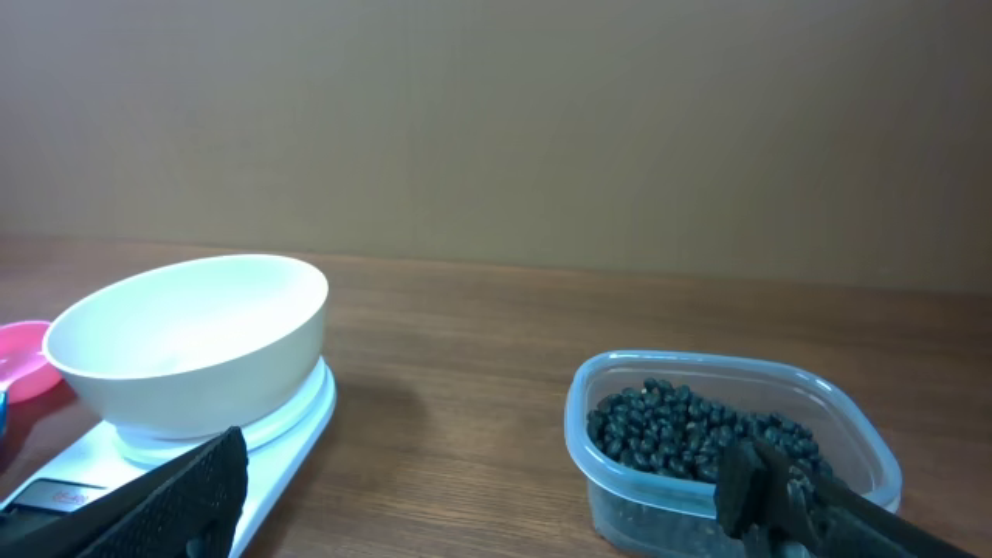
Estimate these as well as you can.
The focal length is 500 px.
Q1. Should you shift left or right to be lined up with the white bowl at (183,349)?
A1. left

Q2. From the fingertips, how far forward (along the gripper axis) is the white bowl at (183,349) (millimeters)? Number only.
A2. 255

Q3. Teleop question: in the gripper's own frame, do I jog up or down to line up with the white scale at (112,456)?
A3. down

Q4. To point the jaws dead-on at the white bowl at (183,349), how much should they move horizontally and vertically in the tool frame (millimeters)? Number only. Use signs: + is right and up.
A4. [-240, -140]

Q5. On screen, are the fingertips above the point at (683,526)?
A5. yes

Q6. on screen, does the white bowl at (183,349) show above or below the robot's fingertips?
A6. above

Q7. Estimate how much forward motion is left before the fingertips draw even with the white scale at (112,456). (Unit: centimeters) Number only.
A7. 16.7

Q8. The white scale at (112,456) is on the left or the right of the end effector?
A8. left

